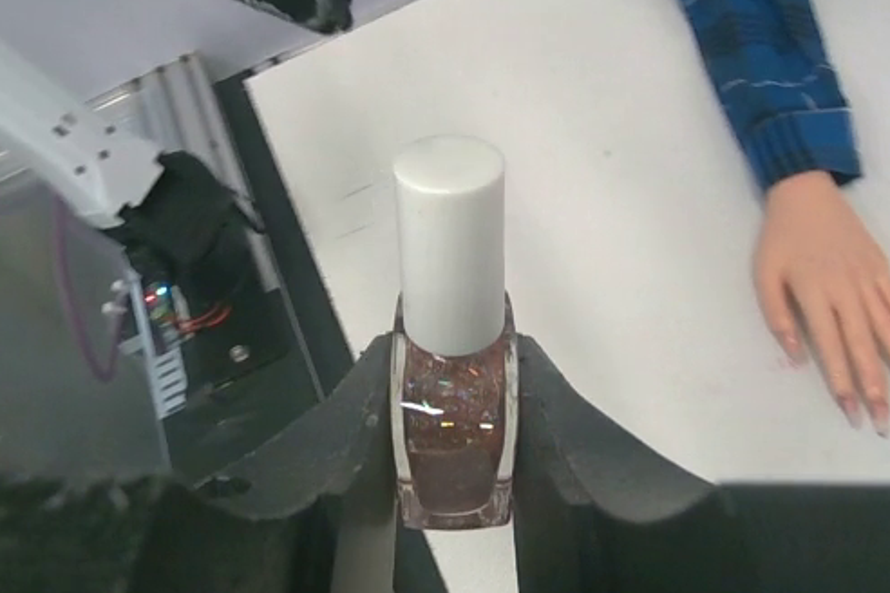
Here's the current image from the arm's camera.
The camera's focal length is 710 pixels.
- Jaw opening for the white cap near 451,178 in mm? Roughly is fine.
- approx. 14 mm
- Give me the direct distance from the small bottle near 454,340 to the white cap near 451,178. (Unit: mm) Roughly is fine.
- approx. 25 mm
